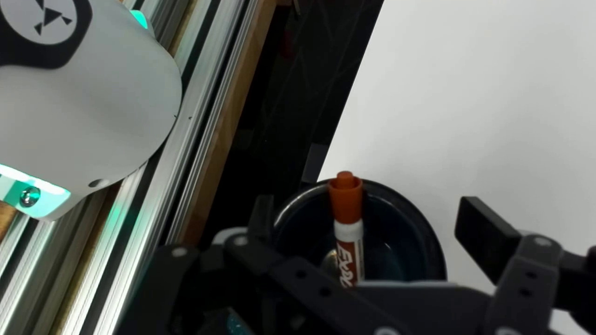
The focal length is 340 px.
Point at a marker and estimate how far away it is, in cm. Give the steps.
Location: (344, 186)
Edges: (333, 229), (362, 228)
Size in pixels = sqrt((362 - 333)^2 + (229 - 228)^2) = 29 px
Real size ≈ 1.6 cm
Distance from the camera = focal length * real size / size in pixels = 340 * 1.6 / 29 = 18.8 cm
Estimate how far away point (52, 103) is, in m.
0.185
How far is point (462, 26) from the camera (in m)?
0.337
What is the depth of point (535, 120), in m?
0.292
